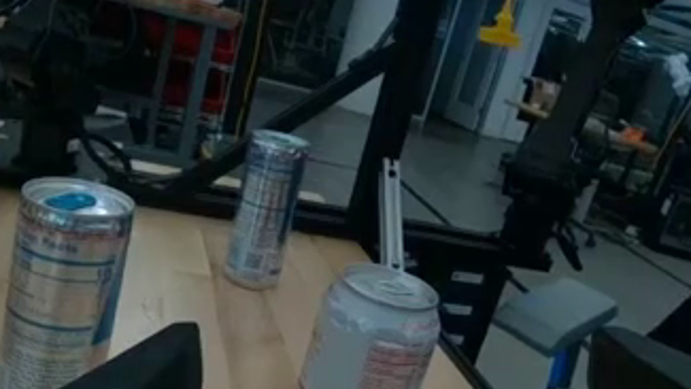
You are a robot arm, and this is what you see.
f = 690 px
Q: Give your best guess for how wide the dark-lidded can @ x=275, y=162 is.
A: 4.9 centimetres
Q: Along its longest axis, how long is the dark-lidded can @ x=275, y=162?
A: 13.9 centimetres
